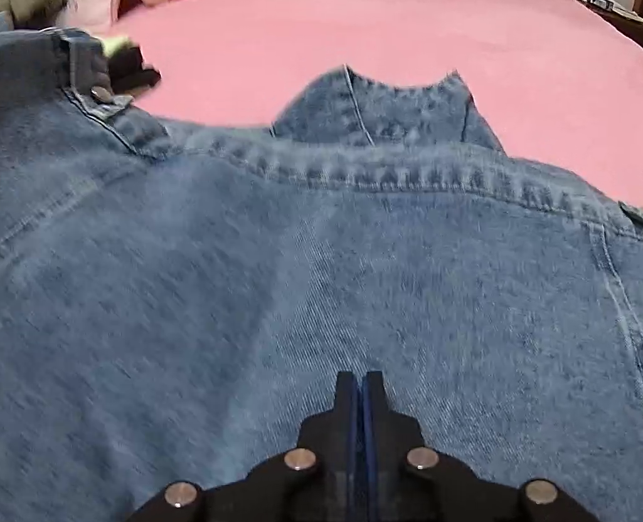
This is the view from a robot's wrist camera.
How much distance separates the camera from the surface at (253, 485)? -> 68 millimeters
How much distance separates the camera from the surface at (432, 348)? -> 138 millimeters
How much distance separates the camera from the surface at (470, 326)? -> 142 millimeters
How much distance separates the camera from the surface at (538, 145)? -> 257 millimeters
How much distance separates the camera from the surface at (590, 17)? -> 620 millimeters
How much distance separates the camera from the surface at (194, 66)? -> 442 millimeters
